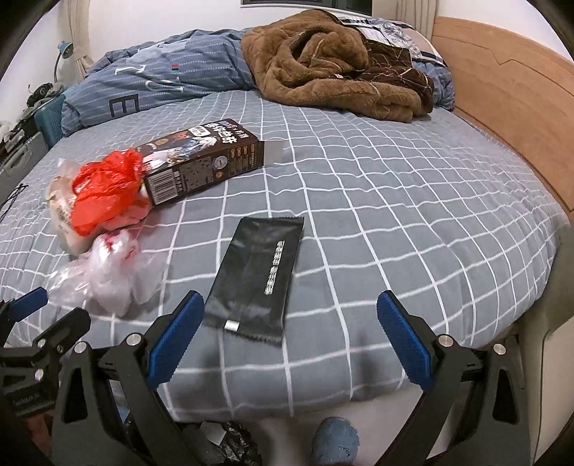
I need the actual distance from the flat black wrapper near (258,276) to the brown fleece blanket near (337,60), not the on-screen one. about 27.5 inches
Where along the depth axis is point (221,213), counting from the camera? about 8.8 inches
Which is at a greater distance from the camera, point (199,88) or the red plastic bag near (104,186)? point (199,88)
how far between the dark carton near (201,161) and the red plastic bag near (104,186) about 4.5 inches
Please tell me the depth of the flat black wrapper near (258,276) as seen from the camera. about 6.6 inches
